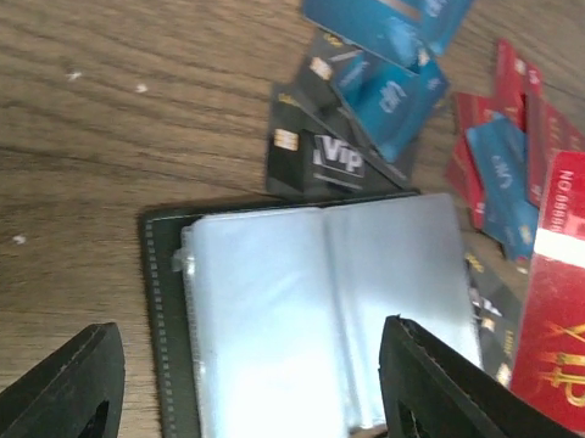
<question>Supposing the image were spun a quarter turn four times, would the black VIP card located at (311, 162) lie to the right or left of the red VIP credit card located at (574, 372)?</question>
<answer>Left.</answer>
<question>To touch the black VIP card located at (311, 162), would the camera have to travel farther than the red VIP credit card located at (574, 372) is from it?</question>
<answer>Yes.</answer>
